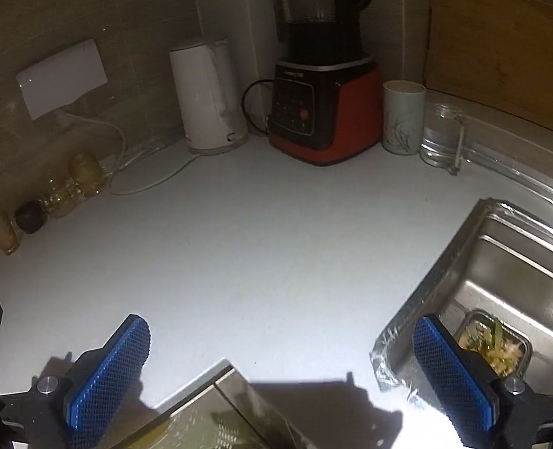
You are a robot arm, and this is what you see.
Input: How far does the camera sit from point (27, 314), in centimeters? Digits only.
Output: 40.2
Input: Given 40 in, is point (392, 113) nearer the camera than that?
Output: yes
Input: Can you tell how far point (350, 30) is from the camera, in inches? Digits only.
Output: 19.1
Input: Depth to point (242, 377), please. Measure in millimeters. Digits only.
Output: 316
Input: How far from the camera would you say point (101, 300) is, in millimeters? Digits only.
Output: 417
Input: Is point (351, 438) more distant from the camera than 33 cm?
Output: no
